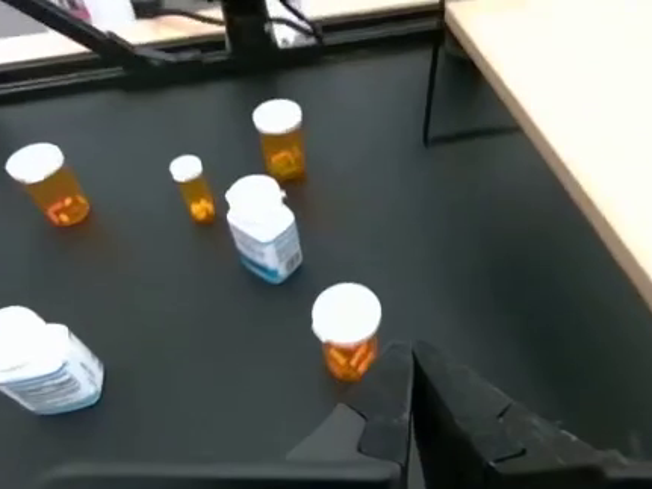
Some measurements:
Query: Jaw opening for the white cap at (x=347, y=309)? Roughly is fine. Tell me briefly.
Result: Just about 4 cm.
Query: Work out how far the tiny translucent orange pill bottle at (x=185, y=165) is from the camera's viewpoint. Roughly is fine. Tell me briefly.
Result: Roughly 43 cm.
Query: What's the straight distance from the tiny translucent orange pill bottle at (x=185, y=165) over to the white cap at (x=347, y=309)? Roughly is fine. Tell me briefly.
Result: 21 cm
Query: What distance separates the white cap at (x=347, y=309) from the camera? Roughly is fine. Tell me briefly.
Result: Around 32 cm.
